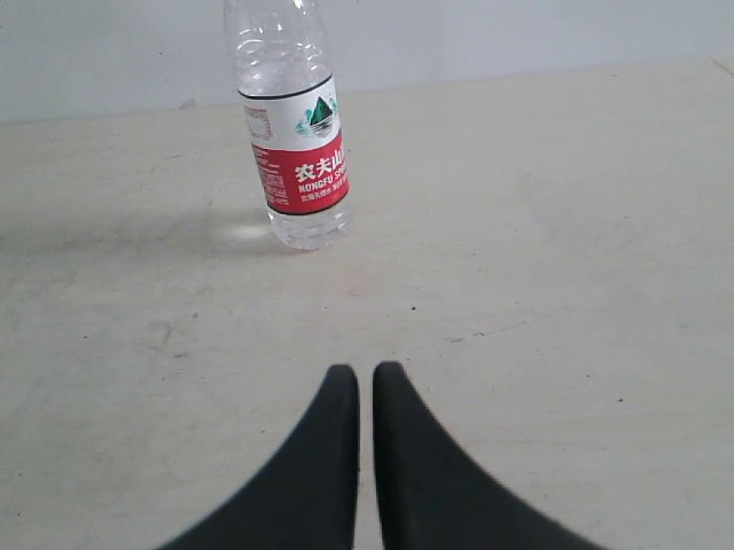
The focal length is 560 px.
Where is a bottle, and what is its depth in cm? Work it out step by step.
Pixel: (276, 37)
Opposite edges: (249, 129), (339, 111)
Size in pixels = √((339 - 249)² + (129 - 111)²) = 92 px
Actual size ≈ 6.1 cm
Depth = focal length · actual size / size in pixels = 560 · 6.1 / 92 = 37.1 cm
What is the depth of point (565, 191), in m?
0.461
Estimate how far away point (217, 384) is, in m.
0.341
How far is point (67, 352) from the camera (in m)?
0.376
